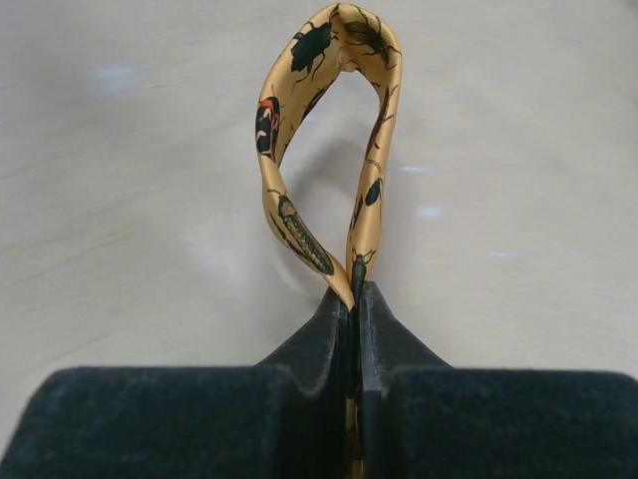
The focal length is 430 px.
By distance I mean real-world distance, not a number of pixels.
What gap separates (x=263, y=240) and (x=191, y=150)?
5.1 cm

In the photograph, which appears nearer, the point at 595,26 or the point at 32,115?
the point at 32,115

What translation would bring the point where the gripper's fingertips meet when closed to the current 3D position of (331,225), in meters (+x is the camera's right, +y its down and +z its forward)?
(-0.006, -0.024, 0.035)

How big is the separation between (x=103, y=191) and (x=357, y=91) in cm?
11.9

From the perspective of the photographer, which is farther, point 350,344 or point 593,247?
point 593,247

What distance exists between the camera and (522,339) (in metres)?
0.173

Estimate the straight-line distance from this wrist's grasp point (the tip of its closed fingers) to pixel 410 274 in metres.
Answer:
0.040

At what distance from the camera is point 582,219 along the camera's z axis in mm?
193

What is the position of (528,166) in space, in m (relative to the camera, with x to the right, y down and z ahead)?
(0.101, -0.035, 0.200)

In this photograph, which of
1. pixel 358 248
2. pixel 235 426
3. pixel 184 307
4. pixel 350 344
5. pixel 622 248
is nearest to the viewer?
pixel 235 426

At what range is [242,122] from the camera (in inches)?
7.73

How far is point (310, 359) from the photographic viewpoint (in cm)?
8.2

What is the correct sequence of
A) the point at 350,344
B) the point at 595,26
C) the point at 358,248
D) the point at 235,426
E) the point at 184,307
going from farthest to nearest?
the point at 595,26, the point at 184,307, the point at 358,248, the point at 350,344, the point at 235,426

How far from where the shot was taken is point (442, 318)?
0.571 feet

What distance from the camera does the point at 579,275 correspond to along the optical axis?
0.184 m

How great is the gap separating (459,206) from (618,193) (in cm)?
8.4

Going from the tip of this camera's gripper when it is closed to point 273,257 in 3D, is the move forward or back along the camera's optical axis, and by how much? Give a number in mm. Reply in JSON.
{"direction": "forward", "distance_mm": 29}

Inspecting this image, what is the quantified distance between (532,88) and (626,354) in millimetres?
136

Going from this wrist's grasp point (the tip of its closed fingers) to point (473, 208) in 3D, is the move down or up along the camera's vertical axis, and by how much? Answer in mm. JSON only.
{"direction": "up", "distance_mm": 32}

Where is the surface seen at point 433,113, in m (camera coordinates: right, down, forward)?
(0.055, -0.061, 0.205)

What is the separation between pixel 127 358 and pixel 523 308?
15.9 centimetres

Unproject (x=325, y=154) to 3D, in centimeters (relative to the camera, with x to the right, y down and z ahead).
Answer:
(0.3, -3.8, 19.4)

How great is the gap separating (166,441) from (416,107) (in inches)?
7.85

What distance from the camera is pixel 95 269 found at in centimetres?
17.2

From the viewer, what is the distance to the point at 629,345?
0.175m

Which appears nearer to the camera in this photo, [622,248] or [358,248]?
[358,248]

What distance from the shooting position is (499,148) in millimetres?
202
